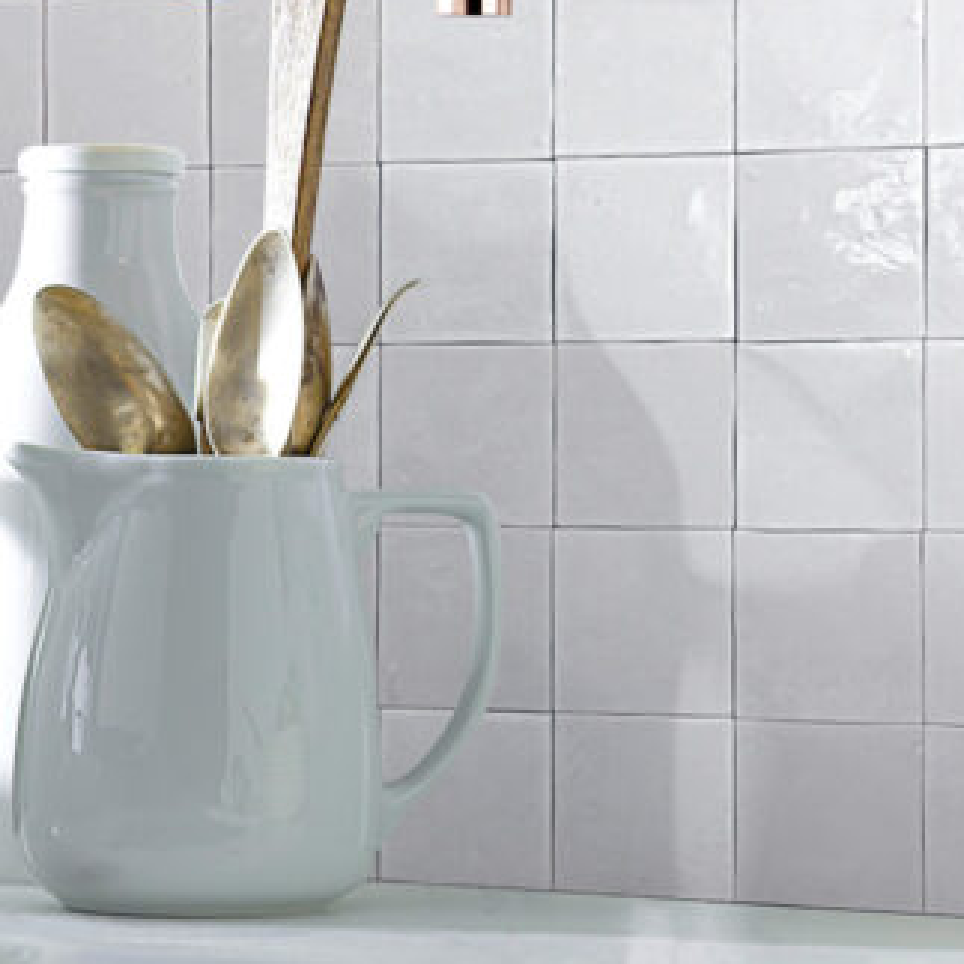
In this picture, how far from the camera is the metal serving spoon near [105, 380] in metres? 1.96 meters
Can you estimate how far the spot at pixel [649, 132] is from the metal serving spoon near [105, 380] in metres? 0.41 meters
The spot at pixel [896, 285] from the spot at pixel [869, 437], distance in metres? 0.07 meters
Which is more close to camera, the spot at pixel [869, 437] or the spot at pixel [338, 786]? the spot at pixel [338, 786]
Compute the depth of the spot at pixel [896, 285] in camera coordinates. (Unit: metres) 2.24 meters
